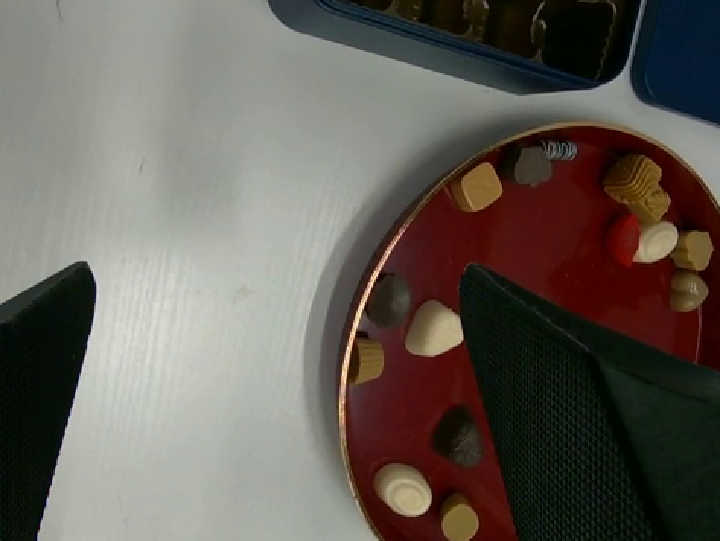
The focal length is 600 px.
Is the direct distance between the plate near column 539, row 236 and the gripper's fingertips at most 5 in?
No.
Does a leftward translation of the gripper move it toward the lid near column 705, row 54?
No.
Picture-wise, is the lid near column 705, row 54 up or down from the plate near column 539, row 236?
Up.
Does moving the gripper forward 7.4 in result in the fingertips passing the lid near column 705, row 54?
No.
